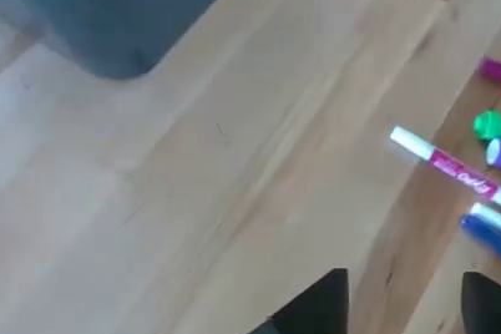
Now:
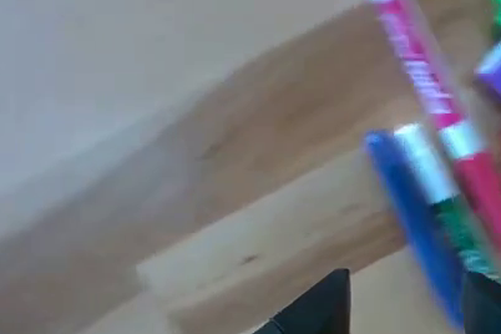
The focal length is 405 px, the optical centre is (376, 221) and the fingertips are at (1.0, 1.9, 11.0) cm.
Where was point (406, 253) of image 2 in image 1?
out of view
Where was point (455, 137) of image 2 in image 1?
[500, 198]
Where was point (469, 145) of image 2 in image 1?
out of view
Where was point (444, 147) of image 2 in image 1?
[498, 205]
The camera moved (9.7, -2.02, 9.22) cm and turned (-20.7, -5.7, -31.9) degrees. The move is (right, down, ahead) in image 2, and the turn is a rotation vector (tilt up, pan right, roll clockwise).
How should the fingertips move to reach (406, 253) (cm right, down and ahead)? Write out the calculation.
Same point in image 1: out of view, so can't triangulate
Depth ≈ 16.3 cm
Right of the camera = (x - centre x) * depth / focal length = (406 - 376) * 16.3 / 405 = 1.2 cm
Down from the camera = (y - centre y) * depth / focal length = (253 - 221) * 16.3 / 405 = 1.3 cm
Offset = (right, down, depth) - fingertips = (1.2, 1.3, 16.3) - (1.0, 1.9, 11.0) = (0.2, -0.6, 5.3) cm
Would closing now pinch that exact spot? no
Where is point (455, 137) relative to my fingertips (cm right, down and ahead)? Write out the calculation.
Same point in image 1: (500, 198)
Lens distortion: small
Corrected for the turn = (500, 198) rotated by (20.7, 5.7, 31.9) degrees = (587, 137)
Disparity in x = 587 - 455 = 132 px
Pixels from centre = 587 - 376 = 211 px
Depth = (focal length * move right - pixels from centre * move ahead) / disparity = (405 * 9.7 - 211 * 9.22) / 132 = (3928.5 - 1945.42) / 132 = 1983.08 / 132 = 15.0 cm
Right of the camera = (x - centre x) * depth / focal length = (455 - 376) * 15.0 / 405 = 2.9 cm
Down from the camera = (y - centre y) * depth / focal length = (137 - 221) * 15.0 / 405 = -3.1 cm
Offset = (right, down, depth) - fingertips = (2.9, -3.1, 15.0) - (1.0, 1.9, 11.0) = (1.9, -5.0, 4.0) cm
Would closing now pinch that exact spot? no
